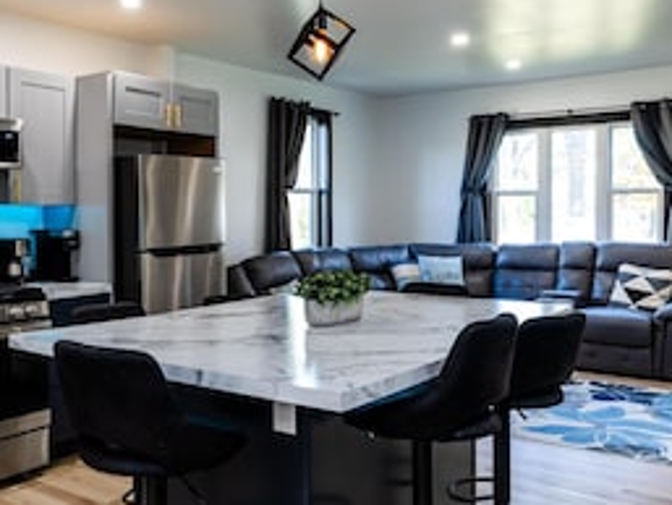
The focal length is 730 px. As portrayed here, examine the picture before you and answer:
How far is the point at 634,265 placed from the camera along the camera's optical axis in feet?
22.6

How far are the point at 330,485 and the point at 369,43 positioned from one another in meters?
4.14

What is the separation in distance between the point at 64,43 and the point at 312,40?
2.58 metres

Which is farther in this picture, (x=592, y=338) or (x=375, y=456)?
(x=592, y=338)

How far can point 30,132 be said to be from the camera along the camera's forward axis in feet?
13.7

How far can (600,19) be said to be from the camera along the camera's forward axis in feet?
17.4

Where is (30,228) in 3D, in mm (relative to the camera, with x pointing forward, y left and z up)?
(4532, 2002, 155)

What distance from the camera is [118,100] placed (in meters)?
4.42

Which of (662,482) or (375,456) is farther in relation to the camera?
(662,482)

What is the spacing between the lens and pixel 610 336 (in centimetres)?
635

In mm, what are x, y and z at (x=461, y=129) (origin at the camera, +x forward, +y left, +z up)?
(8209, -1305, 1359)

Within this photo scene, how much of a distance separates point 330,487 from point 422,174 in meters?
6.47

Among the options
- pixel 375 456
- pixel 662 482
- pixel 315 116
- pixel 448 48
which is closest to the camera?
pixel 375 456

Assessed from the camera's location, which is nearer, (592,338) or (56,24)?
(56,24)

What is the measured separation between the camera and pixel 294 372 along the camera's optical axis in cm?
185

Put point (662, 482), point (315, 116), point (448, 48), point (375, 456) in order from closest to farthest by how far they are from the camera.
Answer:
point (375, 456)
point (662, 482)
point (448, 48)
point (315, 116)

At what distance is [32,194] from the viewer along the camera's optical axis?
4197 mm

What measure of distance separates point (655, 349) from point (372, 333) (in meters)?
4.36

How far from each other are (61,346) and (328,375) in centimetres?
67

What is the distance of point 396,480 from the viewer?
268cm

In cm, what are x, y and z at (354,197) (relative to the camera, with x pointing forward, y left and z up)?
(836, -15, 64)

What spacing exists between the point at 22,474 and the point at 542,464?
2.80m

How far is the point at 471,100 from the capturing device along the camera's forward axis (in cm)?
811
